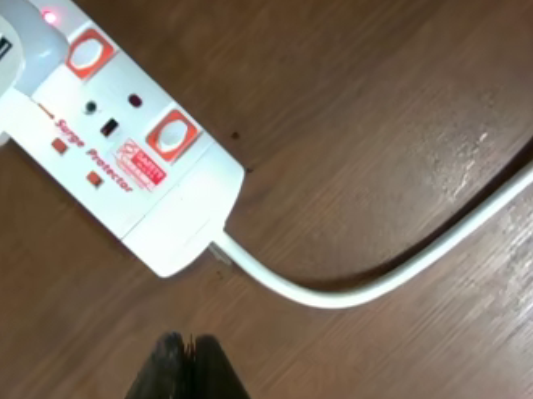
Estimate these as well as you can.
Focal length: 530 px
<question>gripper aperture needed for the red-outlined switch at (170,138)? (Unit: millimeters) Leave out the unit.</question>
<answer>21</answer>
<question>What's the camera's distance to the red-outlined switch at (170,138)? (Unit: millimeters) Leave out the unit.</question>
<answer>246</answer>
